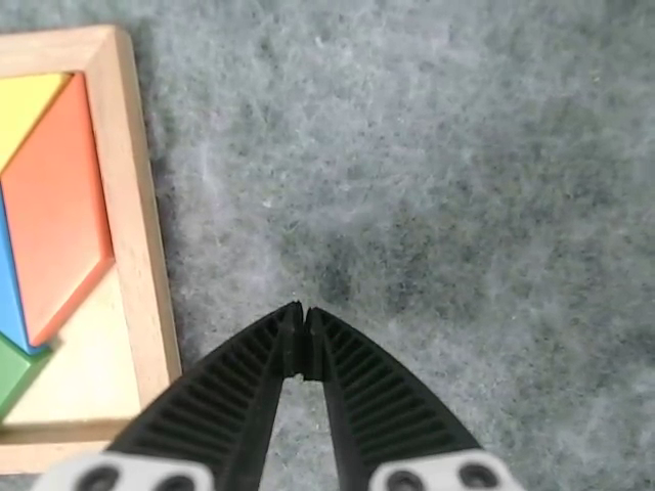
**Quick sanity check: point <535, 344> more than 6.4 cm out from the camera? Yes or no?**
yes

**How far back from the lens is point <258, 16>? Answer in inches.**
Roughly 4.9 in.

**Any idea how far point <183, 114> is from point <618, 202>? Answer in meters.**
Around 0.122 m.

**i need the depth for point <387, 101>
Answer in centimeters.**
Point <387, 101> sits about 12.6 cm away.

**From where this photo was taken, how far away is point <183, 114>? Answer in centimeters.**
Depth: 12.9 cm.

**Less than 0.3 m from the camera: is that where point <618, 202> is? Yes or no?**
yes

